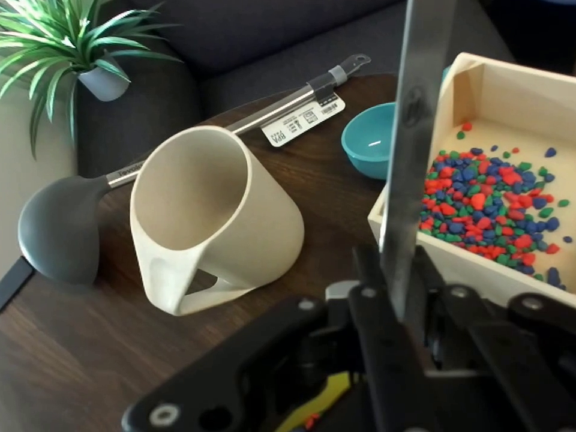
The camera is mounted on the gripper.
**Question:** Which is closest to the camera between the surface at (168, 335) and the surface at (126, 66)?
Options: the surface at (126, 66) | the surface at (168, 335)
**Answer:** the surface at (168, 335)

**Question:** Which is the more distant of the box located at (555, 110) and the surface at (12, 78)?
Options: the box located at (555, 110) | the surface at (12, 78)
**Answer:** the surface at (12, 78)

**Question:** Between the surface at (153, 315) and the surface at (27, 98), which is nearer the lens?
Options: the surface at (27, 98) | the surface at (153, 315)
**Answer:** the surface at (153, 315)

